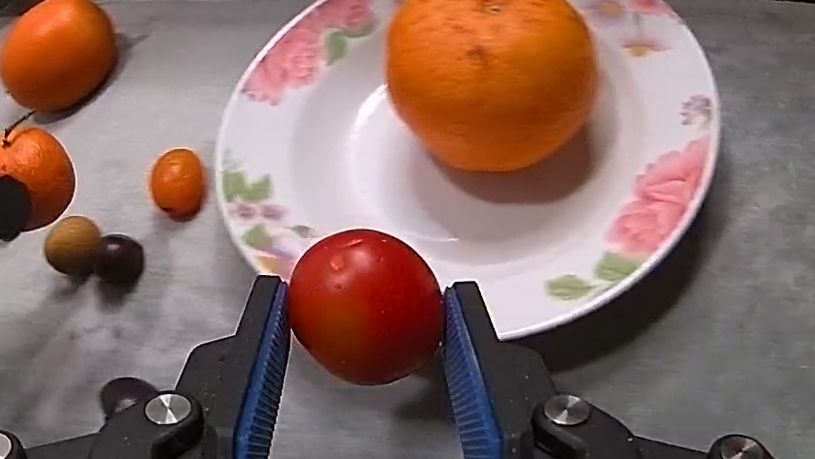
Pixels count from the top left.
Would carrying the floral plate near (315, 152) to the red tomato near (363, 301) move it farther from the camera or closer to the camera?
Closer

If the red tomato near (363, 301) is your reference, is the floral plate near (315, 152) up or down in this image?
Up

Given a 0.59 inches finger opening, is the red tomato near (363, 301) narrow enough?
No

